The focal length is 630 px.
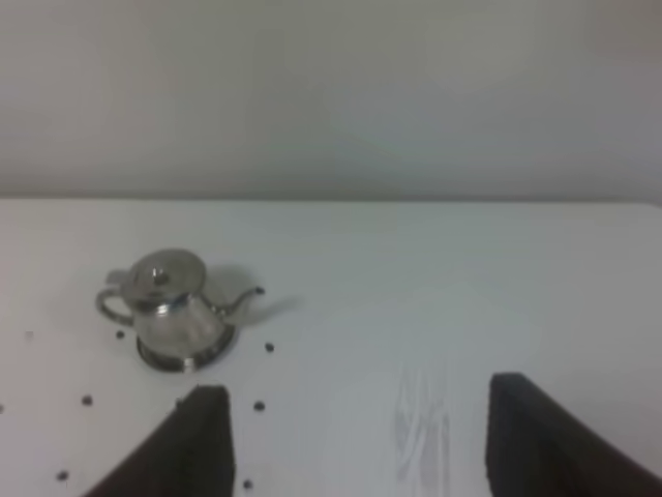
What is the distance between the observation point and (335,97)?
661 millimetres

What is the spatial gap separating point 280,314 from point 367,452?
16.3cm

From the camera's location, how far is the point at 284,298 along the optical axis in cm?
62.7

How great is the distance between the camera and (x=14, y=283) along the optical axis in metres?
0.667

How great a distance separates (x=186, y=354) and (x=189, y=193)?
0.282 m

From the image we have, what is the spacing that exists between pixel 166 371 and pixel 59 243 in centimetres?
22.9

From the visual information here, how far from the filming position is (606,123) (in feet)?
2.170

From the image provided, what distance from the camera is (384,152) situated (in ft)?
2.339

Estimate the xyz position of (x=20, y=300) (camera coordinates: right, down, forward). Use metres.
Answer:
(-0.320, 0.052, 0.649)

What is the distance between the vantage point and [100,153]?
2.460 feet

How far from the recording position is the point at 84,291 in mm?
651

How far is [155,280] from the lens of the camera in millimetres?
529

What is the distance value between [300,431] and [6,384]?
278mm

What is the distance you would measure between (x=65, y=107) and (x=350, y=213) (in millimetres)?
334

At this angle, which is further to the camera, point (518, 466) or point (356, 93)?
point (356, 93)

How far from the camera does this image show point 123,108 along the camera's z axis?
2.276 feet

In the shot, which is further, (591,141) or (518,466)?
(591,141)

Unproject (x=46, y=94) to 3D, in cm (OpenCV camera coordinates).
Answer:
(-31.1, -16.7, 68.8)

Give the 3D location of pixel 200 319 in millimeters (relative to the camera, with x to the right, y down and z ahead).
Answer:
(-115, 60, 544)

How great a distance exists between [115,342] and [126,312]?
0.033 m
